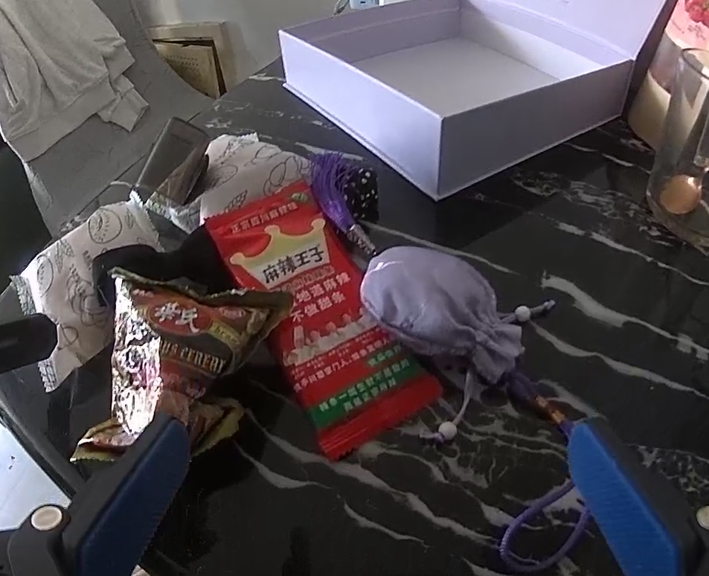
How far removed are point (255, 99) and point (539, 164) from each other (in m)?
0.26

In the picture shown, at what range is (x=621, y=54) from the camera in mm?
307

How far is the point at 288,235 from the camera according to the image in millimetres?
227

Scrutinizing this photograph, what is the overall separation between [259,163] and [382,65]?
9.24 inches

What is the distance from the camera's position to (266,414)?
199 mm

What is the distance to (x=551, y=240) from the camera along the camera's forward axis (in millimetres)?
252

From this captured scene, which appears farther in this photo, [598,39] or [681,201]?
[598,39]

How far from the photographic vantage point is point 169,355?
0.17 m

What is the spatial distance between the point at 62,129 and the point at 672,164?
3.183ft

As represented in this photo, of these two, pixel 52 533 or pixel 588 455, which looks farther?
pixel 588 455

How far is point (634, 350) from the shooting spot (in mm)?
200

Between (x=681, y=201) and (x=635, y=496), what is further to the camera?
(x=681, y=201)

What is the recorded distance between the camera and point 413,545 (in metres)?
0.16

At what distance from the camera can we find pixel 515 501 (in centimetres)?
16.3

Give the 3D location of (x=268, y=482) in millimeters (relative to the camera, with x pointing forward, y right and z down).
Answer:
(179, -37, 82)

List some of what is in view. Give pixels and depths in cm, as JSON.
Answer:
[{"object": "lilac drawstring pouch", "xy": [440, 307], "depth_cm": 18.3}, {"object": "gold-green snack packet", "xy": [180, 352], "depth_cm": 16.9}, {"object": "open white box", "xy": [455, 84], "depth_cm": 37.7}, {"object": "spoon", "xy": [683, 194], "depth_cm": 23.2}, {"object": "white bread packet", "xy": [83, 255], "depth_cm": 21.7}, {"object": "black marble table", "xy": [678, 330], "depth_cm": 20.3}]

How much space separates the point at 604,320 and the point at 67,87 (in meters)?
0.96

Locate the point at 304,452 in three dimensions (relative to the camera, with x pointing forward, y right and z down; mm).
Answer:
(186, -22, 70)
